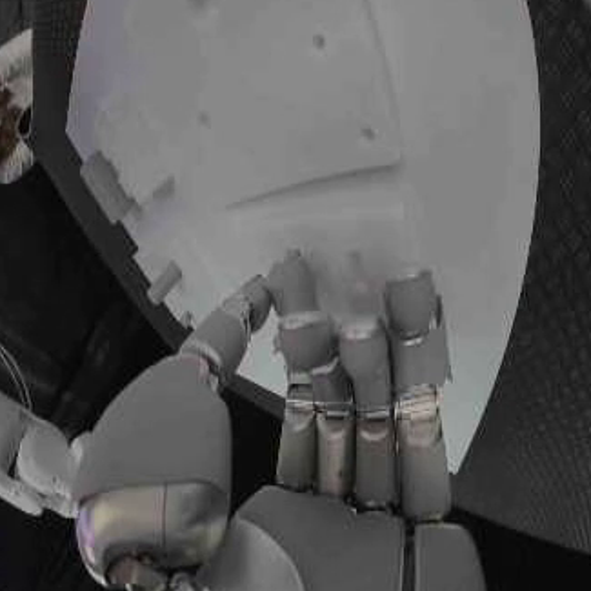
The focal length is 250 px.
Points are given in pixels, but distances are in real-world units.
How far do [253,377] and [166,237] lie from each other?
21.1 cm

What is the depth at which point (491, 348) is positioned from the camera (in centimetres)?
10.9

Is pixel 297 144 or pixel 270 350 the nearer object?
pixel 297 144

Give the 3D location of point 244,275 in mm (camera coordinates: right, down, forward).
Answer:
(-39, -13, 189)

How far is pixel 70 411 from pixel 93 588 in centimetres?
75.3

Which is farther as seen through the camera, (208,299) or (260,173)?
(208,299)

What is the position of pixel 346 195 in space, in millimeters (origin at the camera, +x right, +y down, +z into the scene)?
(24, -37, 112)

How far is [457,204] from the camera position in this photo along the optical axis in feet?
0.283

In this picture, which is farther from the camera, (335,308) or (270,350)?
(270,350)

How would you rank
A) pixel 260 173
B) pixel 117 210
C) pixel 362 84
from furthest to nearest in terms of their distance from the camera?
pixel 117 210 → pixel 260 173 → pixel 362 84

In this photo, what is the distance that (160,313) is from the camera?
484 mm

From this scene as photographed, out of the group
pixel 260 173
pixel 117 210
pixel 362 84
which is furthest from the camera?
pixel 117 210

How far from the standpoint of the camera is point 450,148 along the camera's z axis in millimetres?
77

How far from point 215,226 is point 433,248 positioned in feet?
0.464

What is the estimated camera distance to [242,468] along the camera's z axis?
29.94 inches

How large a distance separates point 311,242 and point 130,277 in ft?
1.561

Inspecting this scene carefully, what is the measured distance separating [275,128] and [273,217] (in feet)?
0.154

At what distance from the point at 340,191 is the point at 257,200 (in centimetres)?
5.2

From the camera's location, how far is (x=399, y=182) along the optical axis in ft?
0.314

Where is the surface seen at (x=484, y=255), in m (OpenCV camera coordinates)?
(0.080, -0.016, 0.089)

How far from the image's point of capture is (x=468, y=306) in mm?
107

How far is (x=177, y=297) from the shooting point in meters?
0.284

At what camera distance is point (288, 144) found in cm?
10.3
